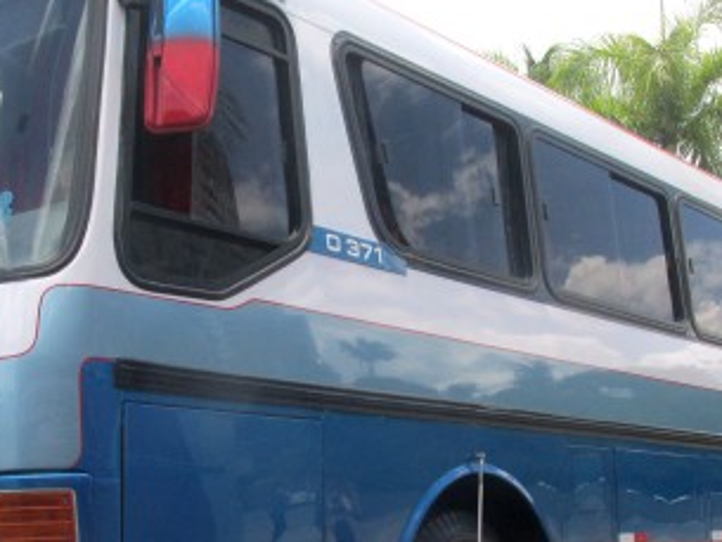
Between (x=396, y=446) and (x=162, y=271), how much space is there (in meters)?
1.38

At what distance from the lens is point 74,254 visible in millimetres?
3890

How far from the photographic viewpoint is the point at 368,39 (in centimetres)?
552

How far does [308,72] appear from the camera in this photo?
507cm

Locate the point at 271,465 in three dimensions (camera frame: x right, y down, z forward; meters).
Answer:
(-0.31, 0.68, 4.33)

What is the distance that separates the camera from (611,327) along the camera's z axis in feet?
22.8

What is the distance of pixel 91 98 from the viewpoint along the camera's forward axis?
4.12 m

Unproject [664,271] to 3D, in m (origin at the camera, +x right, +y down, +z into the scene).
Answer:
(1.84, 0.00, 7.80)

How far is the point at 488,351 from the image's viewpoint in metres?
5.78

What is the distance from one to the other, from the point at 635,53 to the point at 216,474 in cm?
2093

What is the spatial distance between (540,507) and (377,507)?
136 centimetres

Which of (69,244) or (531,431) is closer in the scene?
(69,244)

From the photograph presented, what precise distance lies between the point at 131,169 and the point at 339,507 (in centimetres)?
148

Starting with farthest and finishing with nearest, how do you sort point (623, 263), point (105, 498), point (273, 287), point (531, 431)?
1. point (623, 263)
2. point (531, 431)
3. point (273, 287)
4. point (105, 498)

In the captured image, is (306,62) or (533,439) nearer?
(306,62)

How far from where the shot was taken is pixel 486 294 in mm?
5883

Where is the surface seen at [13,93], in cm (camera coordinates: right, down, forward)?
(-120, -61, 429)

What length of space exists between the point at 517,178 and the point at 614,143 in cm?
145

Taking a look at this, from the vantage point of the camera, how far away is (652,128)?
2362 centimetres

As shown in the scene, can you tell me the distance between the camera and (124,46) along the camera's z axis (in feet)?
13.8

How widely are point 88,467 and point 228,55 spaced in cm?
174

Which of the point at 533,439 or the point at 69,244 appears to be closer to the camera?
the point at 69,244

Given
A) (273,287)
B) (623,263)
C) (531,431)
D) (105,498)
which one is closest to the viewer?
(105,498)
